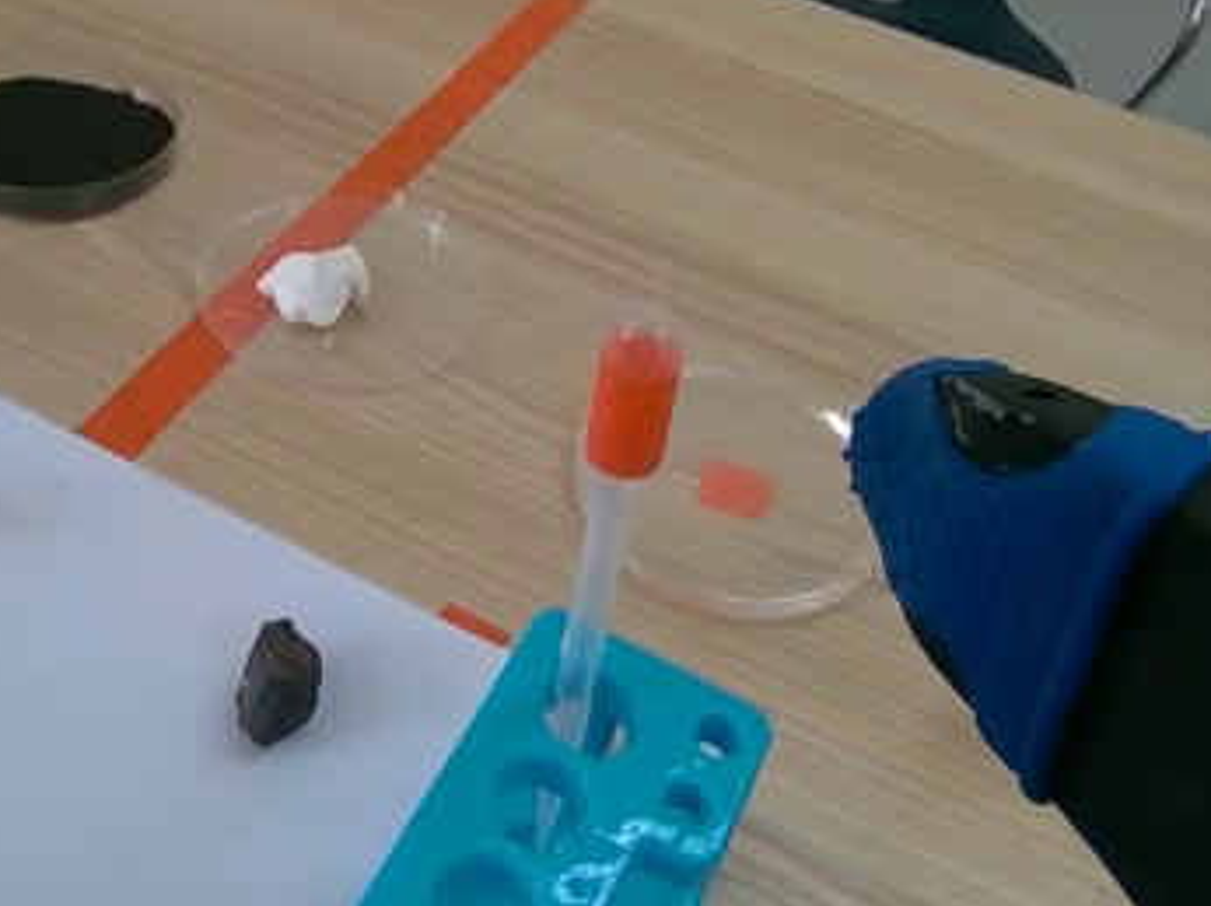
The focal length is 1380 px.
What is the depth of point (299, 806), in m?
0.32
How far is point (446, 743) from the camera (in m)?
0.33
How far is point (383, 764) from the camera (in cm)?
32.6
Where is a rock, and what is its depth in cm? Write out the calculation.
Location: (274, 701)
Opposite edges: (262, 747), (297, 633)
Size in the image = √((297 − 262)² + (747 − 633)²) = 119 px
Physical size ≈ 2.7 cm
Depth = focal length × physical size ÷ size in the image = 1380 × 2.7 ÷ 119 = 31.3 cm
